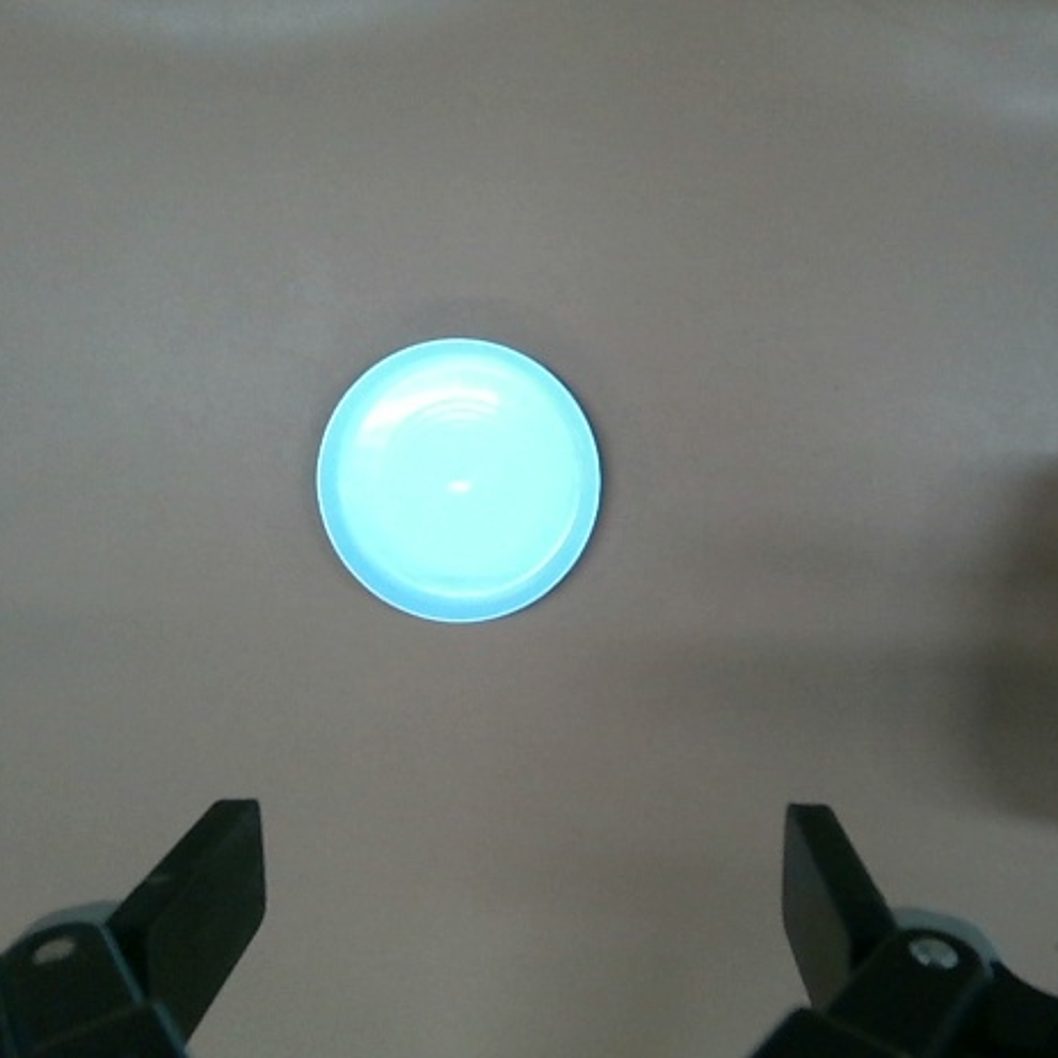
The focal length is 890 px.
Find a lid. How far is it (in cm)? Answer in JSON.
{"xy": [458, 462], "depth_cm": 59.0}
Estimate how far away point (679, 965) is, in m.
0.622
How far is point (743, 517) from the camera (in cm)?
59.9
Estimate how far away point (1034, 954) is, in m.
0.620
